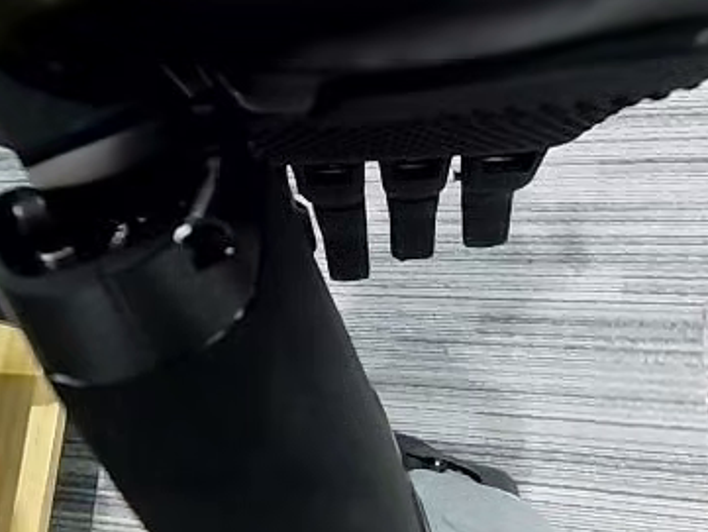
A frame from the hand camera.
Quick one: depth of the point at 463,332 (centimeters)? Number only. 59.6
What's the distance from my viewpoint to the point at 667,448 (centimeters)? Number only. 53.6
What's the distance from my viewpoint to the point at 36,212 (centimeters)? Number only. 6.2
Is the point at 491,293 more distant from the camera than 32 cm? Yes
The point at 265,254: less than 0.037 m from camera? No
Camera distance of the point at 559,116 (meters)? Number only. 0.066
